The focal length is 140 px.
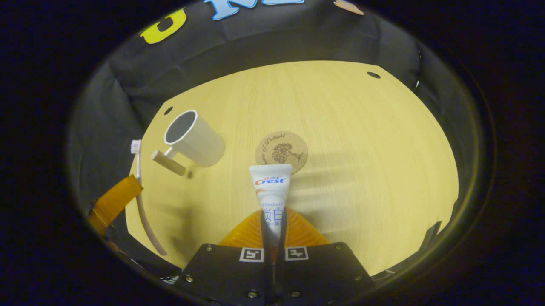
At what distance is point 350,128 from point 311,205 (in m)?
0.181

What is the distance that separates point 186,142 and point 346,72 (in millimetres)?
507

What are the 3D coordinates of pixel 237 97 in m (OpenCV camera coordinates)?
(-0.100, -0.193, 0.353)

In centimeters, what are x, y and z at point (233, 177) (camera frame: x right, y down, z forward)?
(-7.1, 4.2, 23.8)

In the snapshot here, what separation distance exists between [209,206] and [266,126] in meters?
0.211

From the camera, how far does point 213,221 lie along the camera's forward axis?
0.669 feet

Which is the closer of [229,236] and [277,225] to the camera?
[229,236]

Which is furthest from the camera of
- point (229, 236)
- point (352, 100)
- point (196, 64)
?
point (196, 64)

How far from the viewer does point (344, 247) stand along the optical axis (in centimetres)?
6.0

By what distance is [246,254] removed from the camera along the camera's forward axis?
0.062 m

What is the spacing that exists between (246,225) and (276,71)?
1.659ft

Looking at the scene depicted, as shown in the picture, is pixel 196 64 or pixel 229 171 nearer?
pixel 229 171

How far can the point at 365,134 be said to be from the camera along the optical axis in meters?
0.220

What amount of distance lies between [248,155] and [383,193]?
258 mm

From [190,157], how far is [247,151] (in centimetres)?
10.7

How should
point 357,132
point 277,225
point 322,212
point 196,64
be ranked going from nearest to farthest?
point 277,225 < point 322,212 < point 357,132 < point 196,64

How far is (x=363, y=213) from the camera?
16.2cm

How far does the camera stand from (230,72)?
0.462 meters

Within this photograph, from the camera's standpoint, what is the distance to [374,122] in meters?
0.227

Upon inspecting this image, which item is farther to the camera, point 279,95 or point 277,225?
point 279,95

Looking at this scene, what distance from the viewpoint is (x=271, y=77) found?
0.380 metres

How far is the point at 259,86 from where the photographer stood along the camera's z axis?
0.363m

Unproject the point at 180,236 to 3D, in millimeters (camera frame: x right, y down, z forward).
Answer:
(-196, 195, 192)
